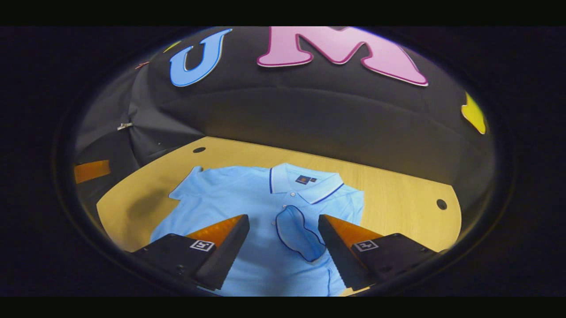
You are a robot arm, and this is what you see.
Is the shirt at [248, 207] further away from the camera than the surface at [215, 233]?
yep

